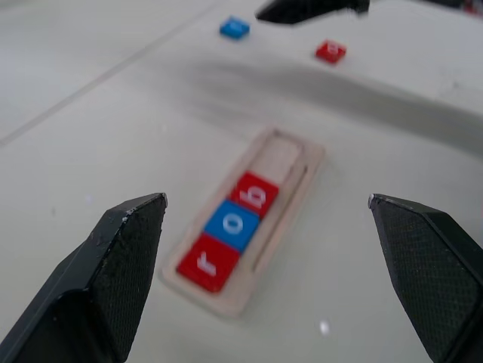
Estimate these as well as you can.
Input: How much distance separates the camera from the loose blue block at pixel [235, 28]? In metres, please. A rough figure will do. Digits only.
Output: 0.38
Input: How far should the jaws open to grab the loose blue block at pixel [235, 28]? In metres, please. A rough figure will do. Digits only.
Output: 0.04
